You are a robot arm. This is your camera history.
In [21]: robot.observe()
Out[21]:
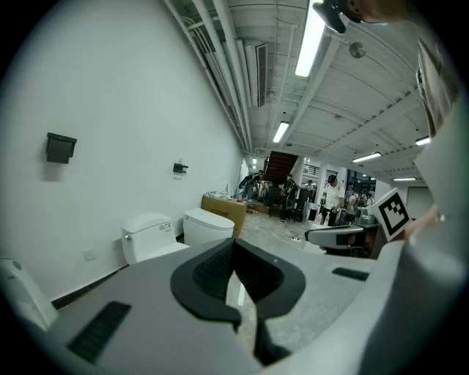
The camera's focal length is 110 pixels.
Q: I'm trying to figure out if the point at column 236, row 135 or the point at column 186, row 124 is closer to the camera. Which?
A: The point at column 186, row 124.
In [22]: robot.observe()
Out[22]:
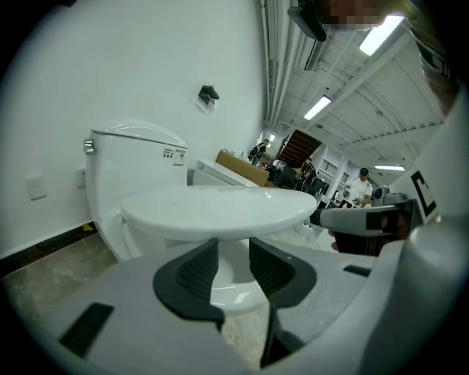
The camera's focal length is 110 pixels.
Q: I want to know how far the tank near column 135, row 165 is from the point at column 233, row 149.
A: 6.9ft.
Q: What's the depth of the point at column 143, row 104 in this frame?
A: 1.3ft.
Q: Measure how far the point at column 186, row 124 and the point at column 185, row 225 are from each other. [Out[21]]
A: 4.3ft.
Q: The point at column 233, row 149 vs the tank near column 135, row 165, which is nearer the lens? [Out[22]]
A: The tank near column 135, row 165.
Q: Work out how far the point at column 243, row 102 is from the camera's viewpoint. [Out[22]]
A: 5.2ft.
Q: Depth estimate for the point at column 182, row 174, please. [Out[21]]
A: 4.5ft.
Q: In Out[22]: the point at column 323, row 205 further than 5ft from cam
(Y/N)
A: Y.
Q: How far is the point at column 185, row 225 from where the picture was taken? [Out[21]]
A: 4.5ft.
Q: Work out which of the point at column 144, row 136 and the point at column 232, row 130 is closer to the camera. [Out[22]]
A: The point at column 144, row 136.
